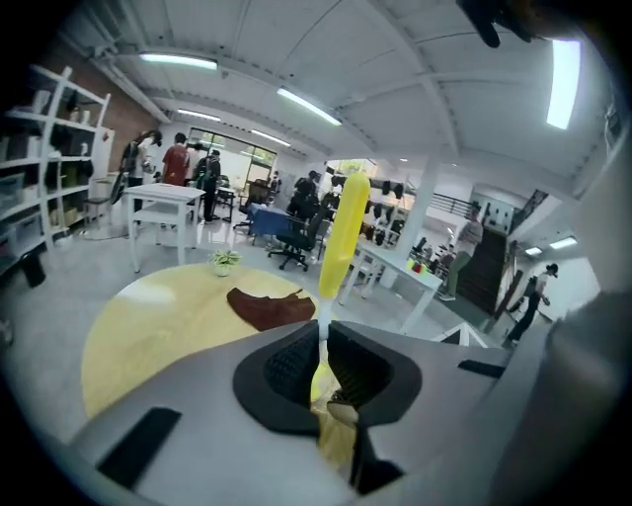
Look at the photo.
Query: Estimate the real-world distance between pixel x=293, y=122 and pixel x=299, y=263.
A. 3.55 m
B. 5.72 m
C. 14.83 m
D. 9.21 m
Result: A
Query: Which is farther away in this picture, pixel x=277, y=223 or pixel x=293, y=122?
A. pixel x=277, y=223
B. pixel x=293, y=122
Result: B
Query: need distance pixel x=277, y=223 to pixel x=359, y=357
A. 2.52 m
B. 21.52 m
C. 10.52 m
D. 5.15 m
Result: A
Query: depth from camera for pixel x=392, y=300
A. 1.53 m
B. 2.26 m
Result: B
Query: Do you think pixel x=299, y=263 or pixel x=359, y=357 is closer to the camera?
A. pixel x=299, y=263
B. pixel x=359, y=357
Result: B
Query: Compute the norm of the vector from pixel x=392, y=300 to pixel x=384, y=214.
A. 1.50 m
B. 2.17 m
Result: A
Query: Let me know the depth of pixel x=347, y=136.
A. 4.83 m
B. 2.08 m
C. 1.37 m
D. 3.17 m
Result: D
